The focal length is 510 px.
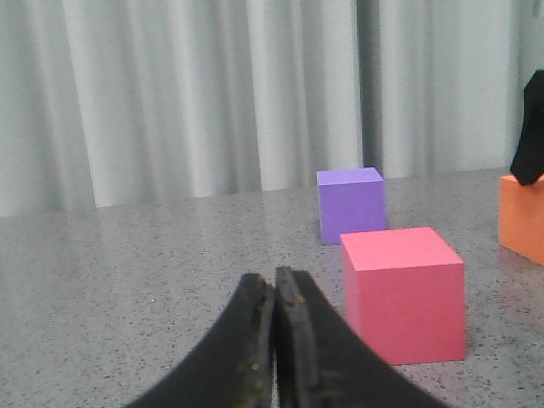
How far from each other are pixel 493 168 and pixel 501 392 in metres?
0.507

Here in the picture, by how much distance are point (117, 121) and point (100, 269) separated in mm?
277

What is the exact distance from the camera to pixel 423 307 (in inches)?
11.44

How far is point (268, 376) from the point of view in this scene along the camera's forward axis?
88 mm

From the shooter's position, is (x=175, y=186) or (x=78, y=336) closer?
(x=78, y=336)

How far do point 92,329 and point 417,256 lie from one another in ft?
0.772

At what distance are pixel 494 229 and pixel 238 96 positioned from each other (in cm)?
38.2

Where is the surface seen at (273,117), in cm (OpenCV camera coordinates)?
(0.2, -11.8, 69.5)

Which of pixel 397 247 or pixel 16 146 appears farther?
pixel 16 146

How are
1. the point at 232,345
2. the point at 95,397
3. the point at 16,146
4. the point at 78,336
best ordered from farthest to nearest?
the point at 16,146 > the point at 78,336 > the point at 95,397 > the point at 232,345

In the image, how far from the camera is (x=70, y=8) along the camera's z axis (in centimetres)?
64.2

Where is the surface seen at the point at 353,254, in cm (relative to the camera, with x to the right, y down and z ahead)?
(4.8, 3.0, 30.6)

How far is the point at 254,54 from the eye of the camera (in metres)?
0.674

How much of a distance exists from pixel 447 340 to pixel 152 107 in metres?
0.536

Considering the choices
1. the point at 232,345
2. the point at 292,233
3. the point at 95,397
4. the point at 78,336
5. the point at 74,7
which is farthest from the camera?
the point at 74,7

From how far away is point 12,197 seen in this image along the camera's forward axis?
2.298ft

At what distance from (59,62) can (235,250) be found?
0.382 m

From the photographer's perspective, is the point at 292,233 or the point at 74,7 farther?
the point at 74,7

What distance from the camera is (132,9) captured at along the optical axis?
2.221 ft

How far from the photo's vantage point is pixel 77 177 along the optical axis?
0.725 metres

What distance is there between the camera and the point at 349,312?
0.333 metres

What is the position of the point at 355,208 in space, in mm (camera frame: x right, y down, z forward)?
(78, 4, 483)

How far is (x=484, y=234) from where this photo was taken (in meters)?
0.483
